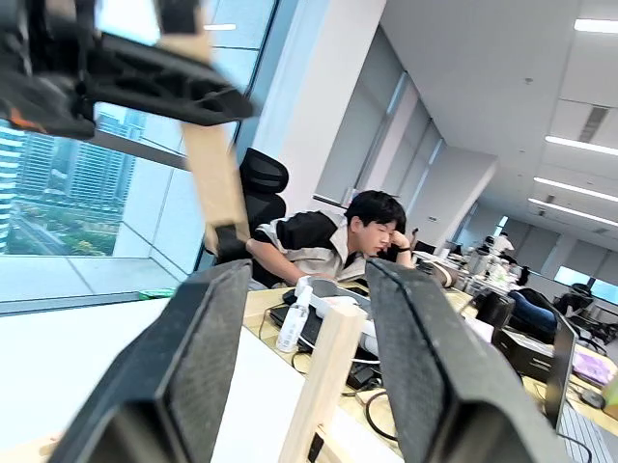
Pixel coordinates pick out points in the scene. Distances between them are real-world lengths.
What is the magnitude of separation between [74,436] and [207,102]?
0.139 m

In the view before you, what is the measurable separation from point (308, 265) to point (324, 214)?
0.676ft

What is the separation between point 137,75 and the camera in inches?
4.86

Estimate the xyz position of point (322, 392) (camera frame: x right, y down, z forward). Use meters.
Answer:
(0.010, 0.112, 0.229)

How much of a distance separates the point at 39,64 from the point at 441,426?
16.7cm

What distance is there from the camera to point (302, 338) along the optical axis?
628mm

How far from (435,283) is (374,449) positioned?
0.453 metres

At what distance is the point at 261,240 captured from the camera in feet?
3.537

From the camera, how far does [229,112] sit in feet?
0.490

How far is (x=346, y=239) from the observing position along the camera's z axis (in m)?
1.127

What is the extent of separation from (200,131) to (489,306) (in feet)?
3.642

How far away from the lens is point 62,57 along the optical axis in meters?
0.109

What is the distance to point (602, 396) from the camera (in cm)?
94.5

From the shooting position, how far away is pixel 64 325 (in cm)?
44.1

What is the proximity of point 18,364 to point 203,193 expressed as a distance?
38.5 cm

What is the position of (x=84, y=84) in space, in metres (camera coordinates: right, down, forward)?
(-0.089, -0.066, 0.116)

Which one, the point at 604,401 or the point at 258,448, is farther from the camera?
the point at 604,401

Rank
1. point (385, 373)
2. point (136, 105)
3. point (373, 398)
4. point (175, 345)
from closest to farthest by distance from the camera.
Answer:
point (175, 345), point (385, 373), point (136, 105), point (373, 398)

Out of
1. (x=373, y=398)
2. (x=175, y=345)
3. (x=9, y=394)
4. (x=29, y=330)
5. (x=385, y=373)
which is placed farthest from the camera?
(x=373, y=398)

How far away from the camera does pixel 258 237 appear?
3.559ft

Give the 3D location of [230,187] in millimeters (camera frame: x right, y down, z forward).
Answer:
(-47, -37, 175)

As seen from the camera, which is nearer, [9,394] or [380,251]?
[9,394]
